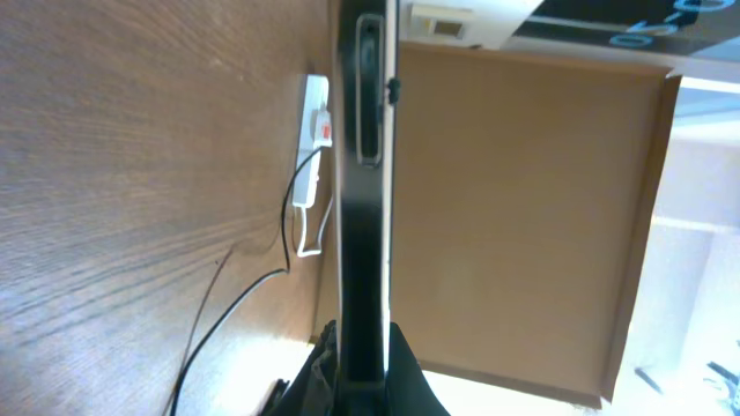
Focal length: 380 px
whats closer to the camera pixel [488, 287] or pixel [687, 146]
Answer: pixel [488, 287]
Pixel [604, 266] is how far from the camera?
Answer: 95.5 cm
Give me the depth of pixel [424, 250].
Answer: 97.4 cm
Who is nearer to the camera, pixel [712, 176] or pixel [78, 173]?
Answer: pixel [78, 173]
